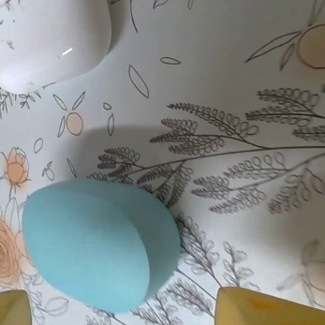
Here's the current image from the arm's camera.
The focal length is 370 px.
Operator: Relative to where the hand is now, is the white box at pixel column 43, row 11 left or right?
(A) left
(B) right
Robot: (A) left
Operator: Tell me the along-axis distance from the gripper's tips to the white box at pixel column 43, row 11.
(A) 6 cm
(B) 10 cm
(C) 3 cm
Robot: (A) 6 cm
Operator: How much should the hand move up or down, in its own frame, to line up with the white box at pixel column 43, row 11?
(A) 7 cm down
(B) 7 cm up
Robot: (B) 7 cm up
